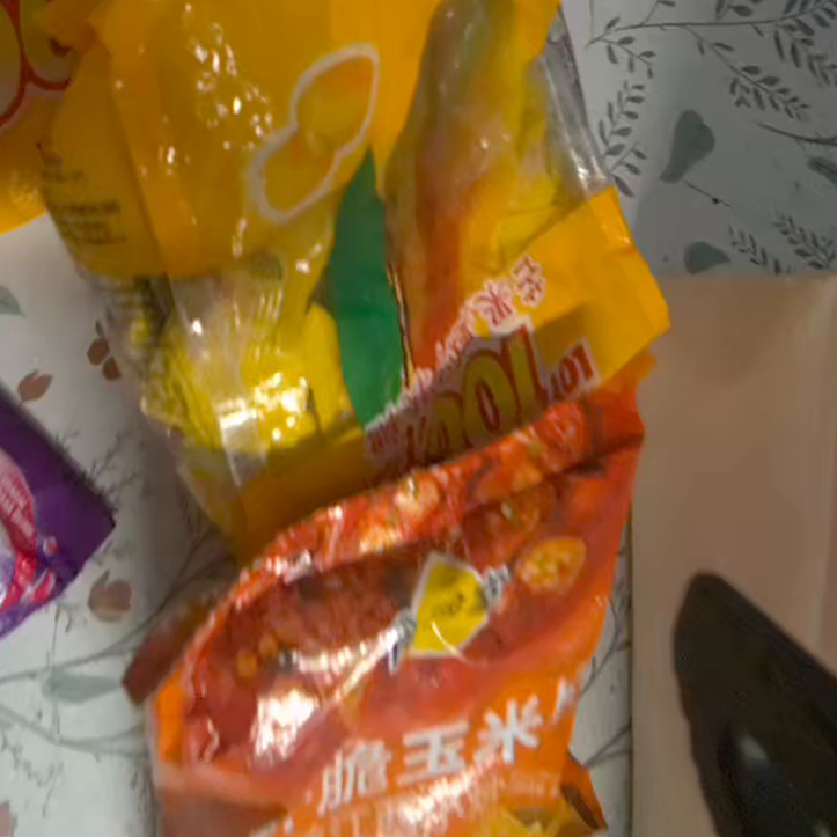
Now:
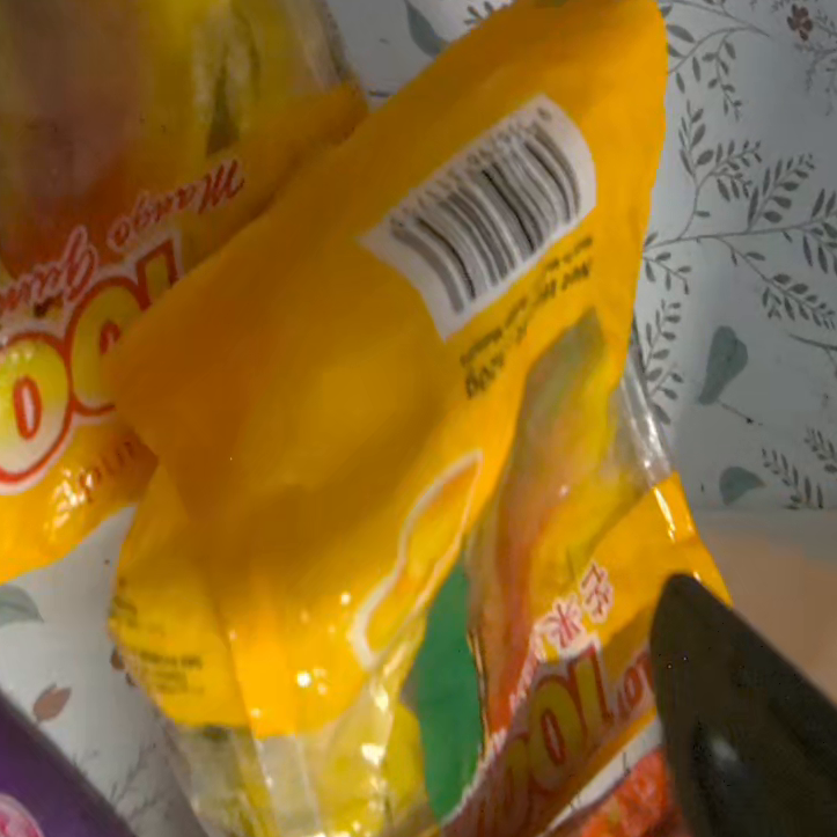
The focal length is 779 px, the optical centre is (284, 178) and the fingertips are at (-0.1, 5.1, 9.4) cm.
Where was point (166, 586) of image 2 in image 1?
[82, 127]
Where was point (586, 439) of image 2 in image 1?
[503, 108]
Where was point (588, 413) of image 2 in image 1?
[503, 83]
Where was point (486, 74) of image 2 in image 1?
out of view
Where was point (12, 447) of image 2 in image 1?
out of view
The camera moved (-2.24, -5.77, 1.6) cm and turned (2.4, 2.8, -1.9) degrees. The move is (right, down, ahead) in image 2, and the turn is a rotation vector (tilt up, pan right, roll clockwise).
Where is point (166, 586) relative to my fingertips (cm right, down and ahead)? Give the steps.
Same point in image 1: (82, 127)
Lens distortion: small
Without the rotation = (82, 127) rotated by (-2.4, -2.8, 1.9) degrees = (43, 152)
Disparity in y = 152 - 586 = -434 px
Pixels from centre = 152 - 178 = -26 px
Depth = (focal length * move down - pixels from centre * move ahead) / disparity = (779 * (-5.77) - (-26) * 1.6) / (-434) = (-4494.83 - (-41.6)) / (-434) = -4453.23 / (-434) = 10.3 cm
Right of the camera ≈ -1.6 cm
Down from the camera ≈ 5.0 cm
From the fingertips = (right, down, depth) - fingertips = (-1.6, 5.0, 10.3) - (-0.1, 5.1, 9.4) = (-1.5, -0.1, 0.9) cm
Between the fingers? maybe
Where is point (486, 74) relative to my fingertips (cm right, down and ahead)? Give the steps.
Same point in image 1: out of view, so can't triangulate
Depth by eye ≈ 14.8 cm
Right of the camera = (x - centre x) * depth / focal length = (486 - 284) * 14.8 / 779 = 3.8 cm
Down from the camera = (y - centre y) * depth / focal length = (74 - 178) * 14.8 / 779 = -2.0 cm
From the fingertips = (right, down, depth) - fingertips = (3.8, -2.0, 14.8) - (-0.1, 5.1, 9.4) = (3.9, -7.1, 5.4) cm
Between the fingers? no
